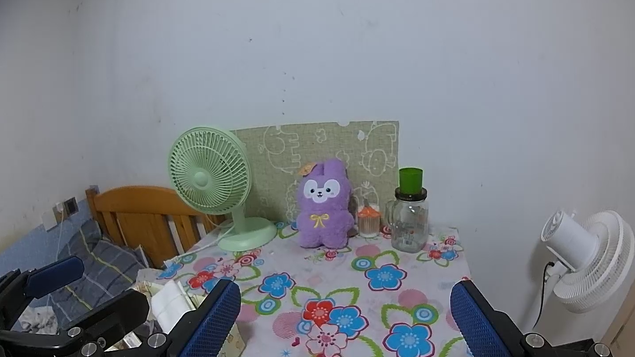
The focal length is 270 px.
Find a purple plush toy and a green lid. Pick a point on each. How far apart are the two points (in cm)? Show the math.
Purple plush toy: at (325, 220), depth ≈ 63.9 cm
Green lid: at (409, 176), depth ≈ 56.1 cm
Offset across the image ≈ 20.4 cm
Depth offset = 63.9 - 56.1 = 7.8 cm
Distance = √(offset across the image² + depth offset²) = √(20.4² + 7.8²) = 21.8 cm
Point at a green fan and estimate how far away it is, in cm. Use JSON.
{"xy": [208, 162], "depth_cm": 53.3}
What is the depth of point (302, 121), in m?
0.695
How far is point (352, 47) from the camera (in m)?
0.594
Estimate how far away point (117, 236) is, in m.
1.017
